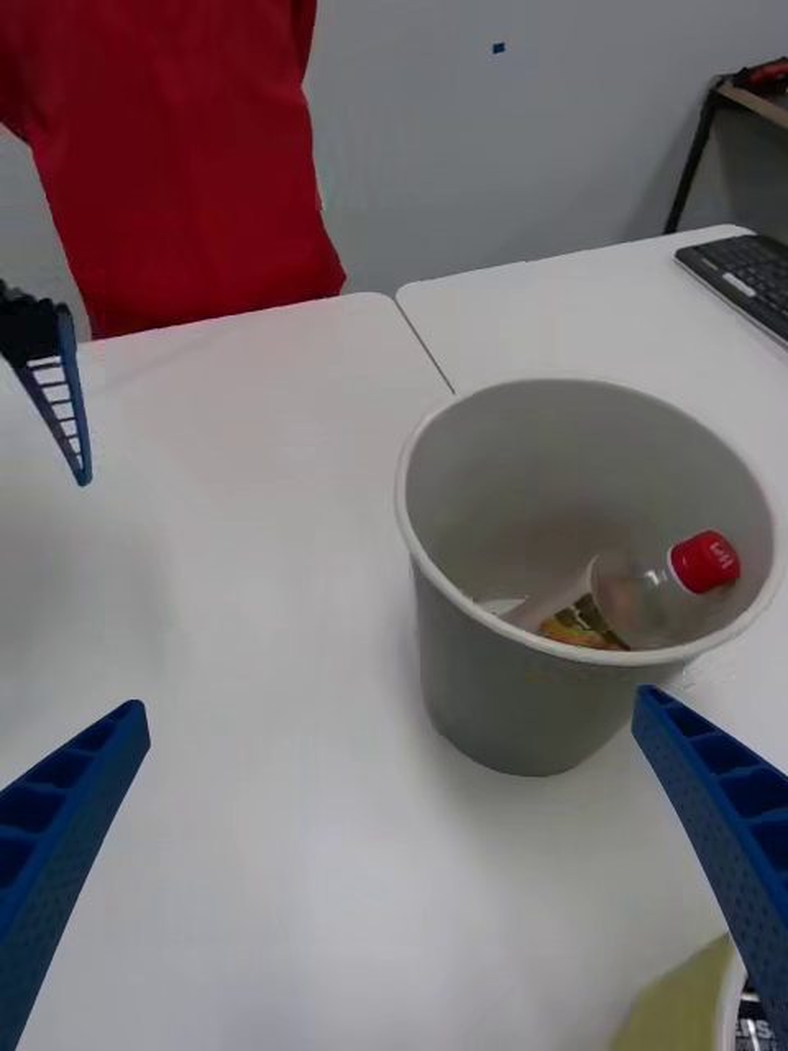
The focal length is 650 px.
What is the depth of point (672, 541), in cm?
43.4
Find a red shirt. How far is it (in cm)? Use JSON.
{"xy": [183, 150], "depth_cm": 76.6}
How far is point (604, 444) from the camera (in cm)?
44.2
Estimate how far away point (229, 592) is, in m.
0.575
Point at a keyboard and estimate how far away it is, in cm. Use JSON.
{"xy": [746, 271], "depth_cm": 91.8}
